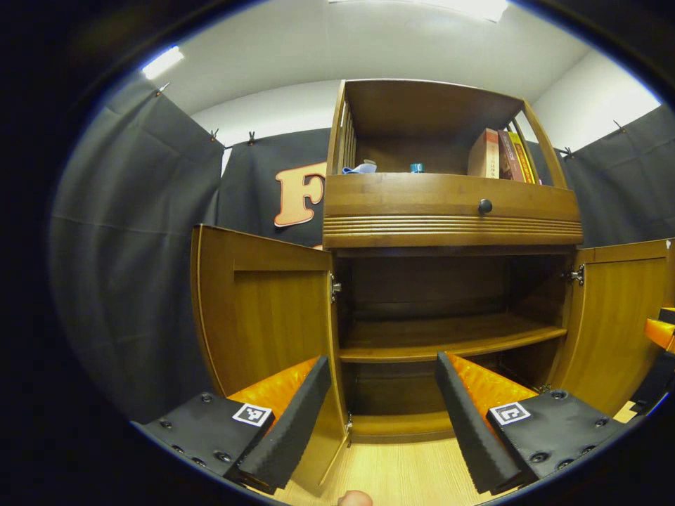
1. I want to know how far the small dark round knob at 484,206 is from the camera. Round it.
31 centimetres.
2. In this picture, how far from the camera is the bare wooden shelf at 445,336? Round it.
46 centimetres.
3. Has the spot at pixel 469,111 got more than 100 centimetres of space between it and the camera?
No.
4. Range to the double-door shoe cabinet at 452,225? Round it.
34 centimetres.
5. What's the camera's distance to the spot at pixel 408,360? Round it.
37 centimetres.
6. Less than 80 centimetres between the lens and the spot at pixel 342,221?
Yes.
